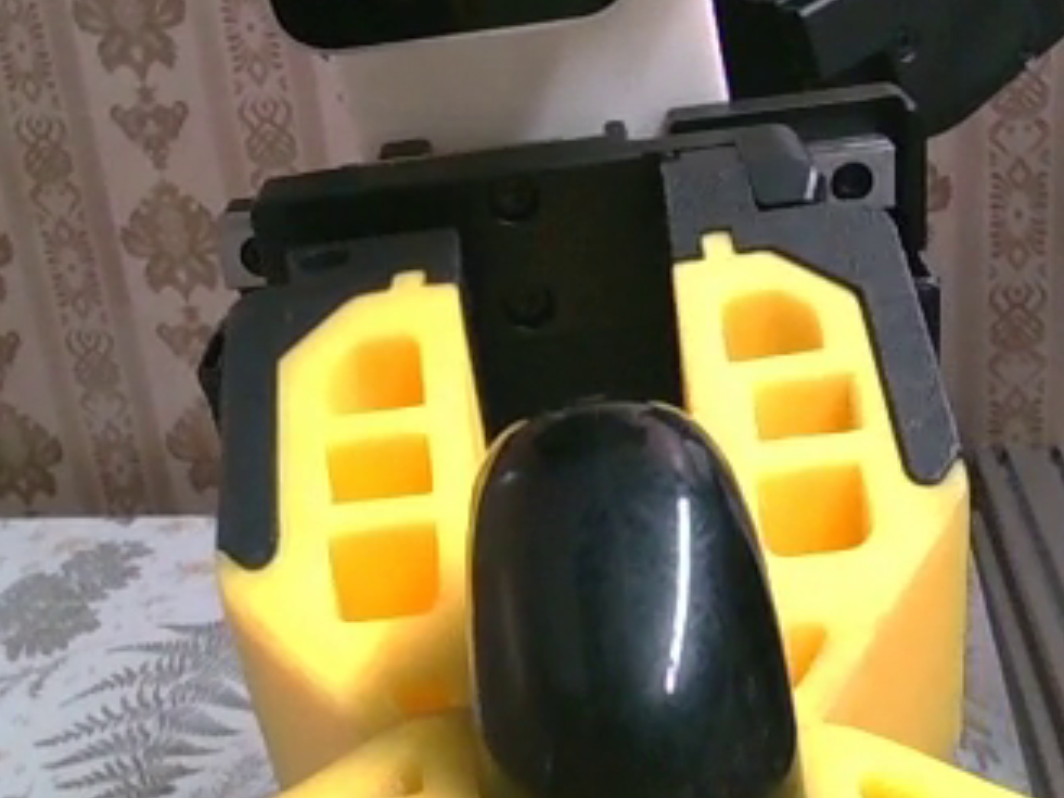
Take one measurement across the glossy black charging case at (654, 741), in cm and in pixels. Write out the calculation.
Physical size ≈ 1.8 cm
Edge pixels: (483, 760), (794, 727)
Size in the image = √((794 - 483)² + (760 - 727)²) = 313 px
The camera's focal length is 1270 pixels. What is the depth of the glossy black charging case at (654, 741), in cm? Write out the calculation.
Distance from the camera = focal length · physical size / size in the image = 1270 · 1.8 / 313 = 7.3 cm
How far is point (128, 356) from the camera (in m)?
0.794
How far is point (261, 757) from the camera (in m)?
0.535
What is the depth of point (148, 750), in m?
0.544
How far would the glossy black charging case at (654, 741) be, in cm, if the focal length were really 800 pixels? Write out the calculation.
Distance from the camera = focal length · physical size / size in the image = 800 · 1.8 / 313 = 4.6 cm
